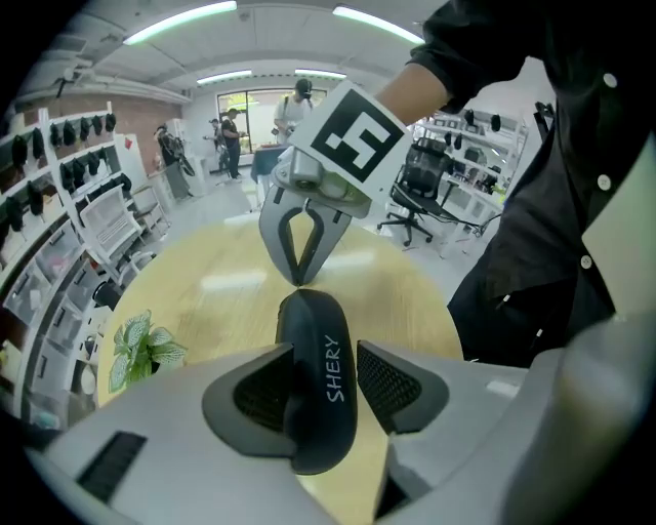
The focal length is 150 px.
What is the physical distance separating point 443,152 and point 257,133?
528.6 centimetres

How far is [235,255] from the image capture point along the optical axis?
10.49 inches

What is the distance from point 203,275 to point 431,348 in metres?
0.369

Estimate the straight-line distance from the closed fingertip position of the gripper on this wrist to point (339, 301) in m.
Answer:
0.106

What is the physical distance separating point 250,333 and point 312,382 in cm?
11.2

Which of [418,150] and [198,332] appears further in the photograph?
[418,150]

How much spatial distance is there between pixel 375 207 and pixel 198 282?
8.071ft

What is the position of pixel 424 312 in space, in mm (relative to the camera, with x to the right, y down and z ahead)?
(147, 70, 205)

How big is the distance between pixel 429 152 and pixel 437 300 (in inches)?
78.88

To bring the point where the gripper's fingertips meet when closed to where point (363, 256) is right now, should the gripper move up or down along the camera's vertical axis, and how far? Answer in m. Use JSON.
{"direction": "up", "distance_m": 0.070}

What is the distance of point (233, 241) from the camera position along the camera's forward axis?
0.970 feet

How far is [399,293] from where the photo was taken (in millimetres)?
229

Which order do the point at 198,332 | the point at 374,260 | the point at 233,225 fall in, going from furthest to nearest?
the point at 233,225 → the point at 374,260 → the point at 198,332

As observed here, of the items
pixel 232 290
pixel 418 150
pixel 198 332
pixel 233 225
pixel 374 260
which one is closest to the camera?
pixel 198 332

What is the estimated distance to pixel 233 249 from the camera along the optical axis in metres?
0.278

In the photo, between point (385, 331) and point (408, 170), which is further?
point (408, 170)

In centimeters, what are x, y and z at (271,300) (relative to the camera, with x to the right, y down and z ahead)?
(-7.9, 5.0, 20.7)

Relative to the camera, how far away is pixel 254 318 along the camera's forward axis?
187mm

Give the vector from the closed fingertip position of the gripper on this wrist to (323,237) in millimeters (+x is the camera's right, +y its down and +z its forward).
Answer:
(-12, -81, 37)

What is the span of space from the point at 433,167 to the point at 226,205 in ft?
9.973

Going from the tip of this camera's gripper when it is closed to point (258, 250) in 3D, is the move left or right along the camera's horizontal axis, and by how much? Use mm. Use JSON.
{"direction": "left", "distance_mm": 138}

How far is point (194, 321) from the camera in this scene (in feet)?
0.557

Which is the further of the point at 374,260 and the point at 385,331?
the point at 374,260

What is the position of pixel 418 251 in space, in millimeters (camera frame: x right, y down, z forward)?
(1004, -153, 1550)

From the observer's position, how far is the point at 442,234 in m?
1.830

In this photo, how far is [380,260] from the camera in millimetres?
279

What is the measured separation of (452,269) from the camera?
137.8 cm
